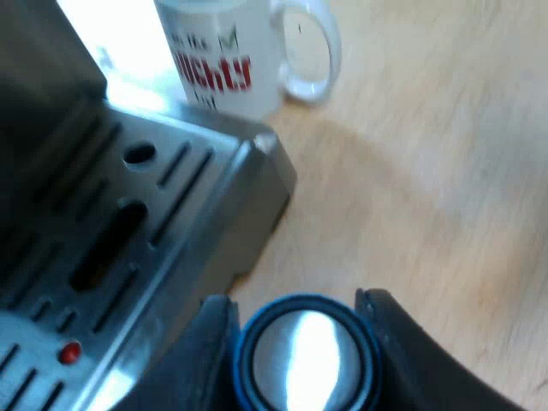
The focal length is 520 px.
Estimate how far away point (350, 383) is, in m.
0.086
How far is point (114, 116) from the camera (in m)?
0.318
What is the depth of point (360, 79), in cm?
39.6
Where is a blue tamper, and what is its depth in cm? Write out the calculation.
Pixel: (304, 360)
Endpoints: (235, 352), (379, 352)
Size in pixels = 379 - 235 = 144 px
Physical size ≈ 2.5 cm
Distance = focal length × physical size / size in pixels = 520 × 2.5 / 144 = 9.0 cm
